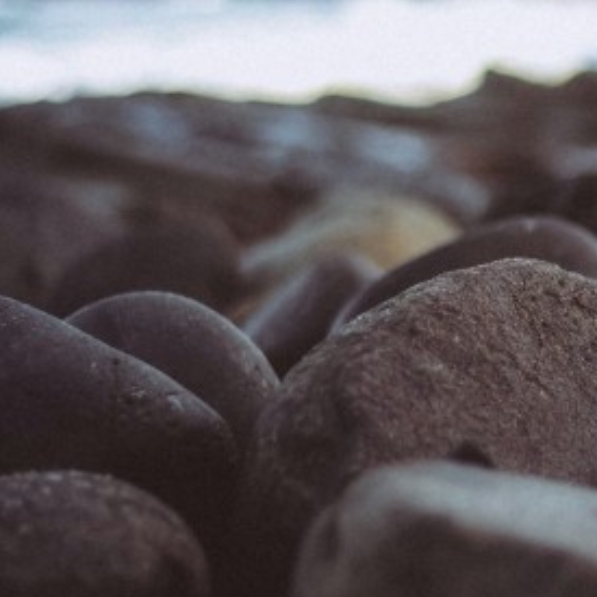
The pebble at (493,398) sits 68 cm from the camera.
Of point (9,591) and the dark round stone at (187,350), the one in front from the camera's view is point (9,591).
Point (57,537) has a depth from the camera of 61 cm.
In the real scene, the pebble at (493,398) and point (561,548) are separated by 15 cm, point to point.
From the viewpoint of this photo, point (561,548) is 54 cm away.
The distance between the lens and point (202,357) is 81 cm.
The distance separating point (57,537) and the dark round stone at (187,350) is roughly 21 cm.
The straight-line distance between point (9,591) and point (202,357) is 22 cm.
